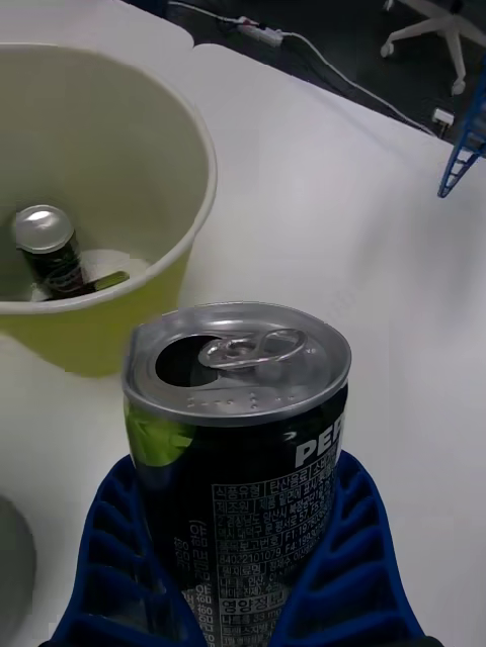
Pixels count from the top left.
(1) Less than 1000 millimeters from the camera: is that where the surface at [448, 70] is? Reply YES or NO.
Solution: NO
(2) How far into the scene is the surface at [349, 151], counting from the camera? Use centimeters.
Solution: 60.9 centimeters
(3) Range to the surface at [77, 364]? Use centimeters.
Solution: 37.3 centimeters
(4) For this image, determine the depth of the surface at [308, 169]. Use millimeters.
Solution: 581 millimeters
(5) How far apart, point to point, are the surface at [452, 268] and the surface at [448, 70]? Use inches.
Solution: 86.4 inches
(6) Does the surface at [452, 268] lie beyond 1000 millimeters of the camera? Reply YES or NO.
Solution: NO
